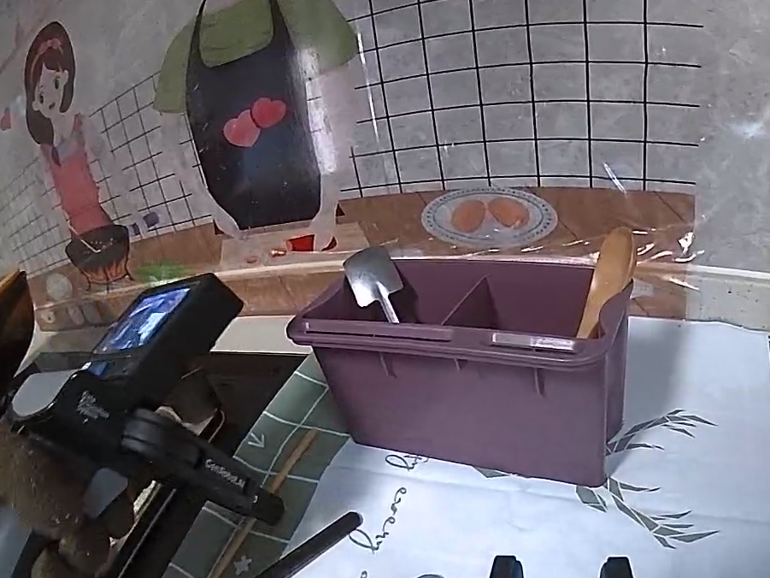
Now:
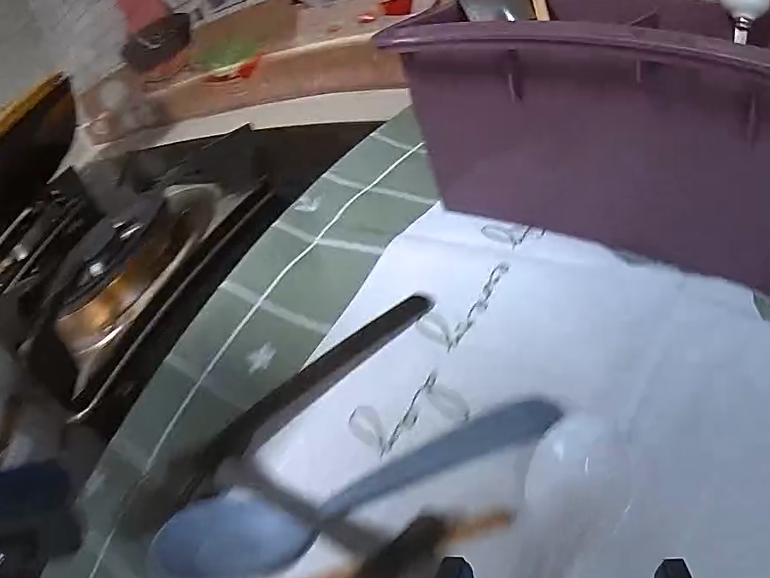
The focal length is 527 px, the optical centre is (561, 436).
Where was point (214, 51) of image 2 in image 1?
[151, 266]
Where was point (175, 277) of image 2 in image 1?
[159, 495]
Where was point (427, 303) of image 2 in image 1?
[357, 519]
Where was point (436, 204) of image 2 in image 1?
[349, 438]
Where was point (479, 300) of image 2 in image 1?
[389, 516]
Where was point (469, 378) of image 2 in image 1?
[388, 572]
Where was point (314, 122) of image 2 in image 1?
[245, 351]
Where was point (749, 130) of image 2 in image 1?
[541, 385]
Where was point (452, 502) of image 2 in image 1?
out of view
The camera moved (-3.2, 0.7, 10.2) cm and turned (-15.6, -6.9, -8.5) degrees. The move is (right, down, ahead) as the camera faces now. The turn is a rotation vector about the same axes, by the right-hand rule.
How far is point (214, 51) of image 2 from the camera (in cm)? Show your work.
Match in image 1: (151, 266)
Lens distortion: too large to triangulate
Depth by eye ~ 37.4 cm
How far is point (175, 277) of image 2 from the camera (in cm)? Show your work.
Match in image 1: (159, 495)
Lens distortion: too large to triangulate
Depth by eye ~ 24.0 cm
